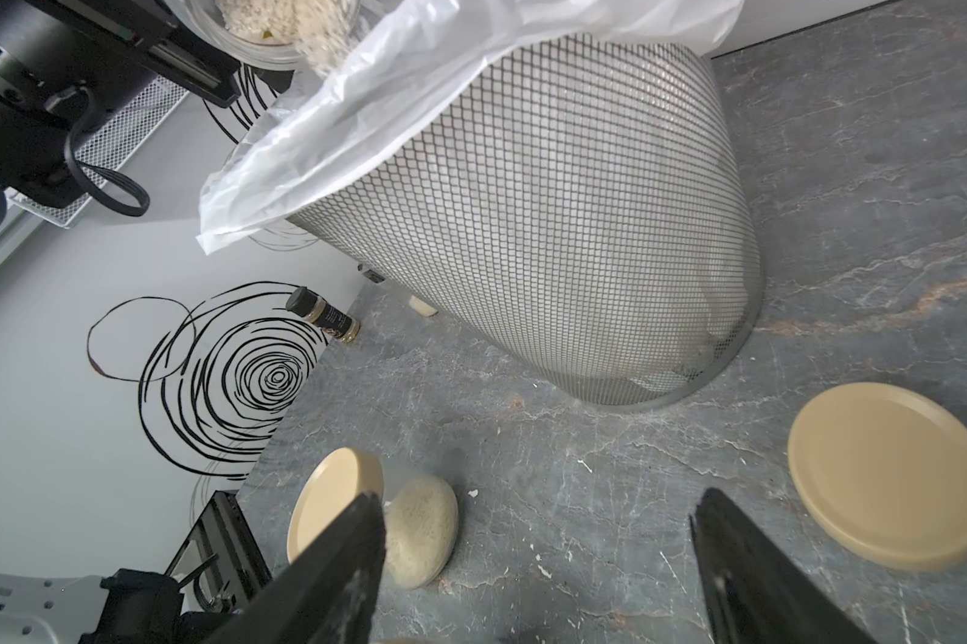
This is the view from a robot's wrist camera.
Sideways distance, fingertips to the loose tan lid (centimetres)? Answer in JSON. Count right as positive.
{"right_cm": 17.5}
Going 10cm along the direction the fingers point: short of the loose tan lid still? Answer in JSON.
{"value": false}
